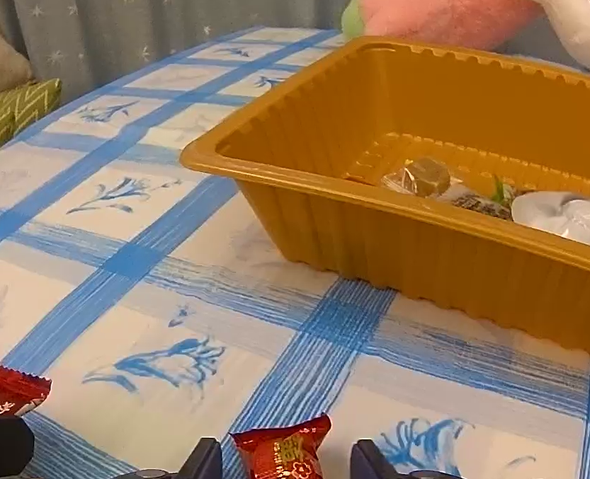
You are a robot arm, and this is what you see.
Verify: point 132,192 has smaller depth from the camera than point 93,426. No
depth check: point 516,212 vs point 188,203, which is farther Point 188,203 is the farther one.
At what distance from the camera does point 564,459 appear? 15.7 centimeters or so.
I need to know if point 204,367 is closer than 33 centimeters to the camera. Yes
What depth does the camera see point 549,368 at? That's 19.2 centimeters.
